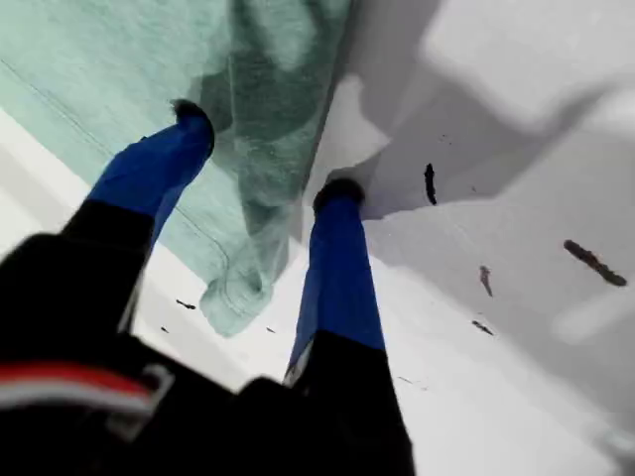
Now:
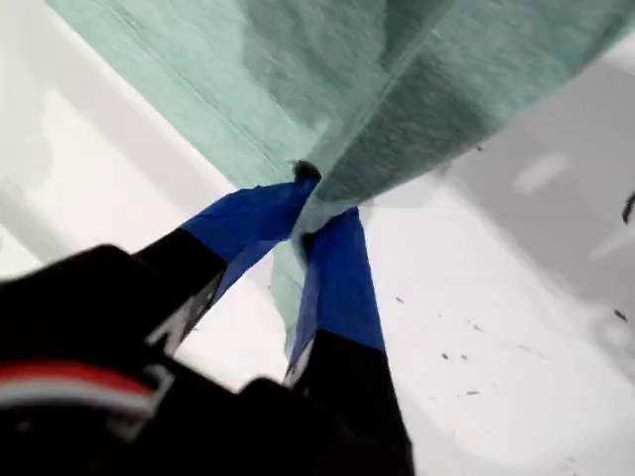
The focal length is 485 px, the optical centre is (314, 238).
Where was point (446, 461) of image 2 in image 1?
out of view
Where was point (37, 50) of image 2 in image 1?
out of view
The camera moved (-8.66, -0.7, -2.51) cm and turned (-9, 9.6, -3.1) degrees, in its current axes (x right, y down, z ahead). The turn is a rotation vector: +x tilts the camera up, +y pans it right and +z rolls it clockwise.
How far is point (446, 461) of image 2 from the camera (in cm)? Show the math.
In image 1: out of view, so can't triangulate
Estimated depth ≈ 30.6 cm
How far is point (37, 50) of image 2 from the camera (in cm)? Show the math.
In image 1: out of view, so can't triangulate
Estimated depth ≈ 25.6 cm
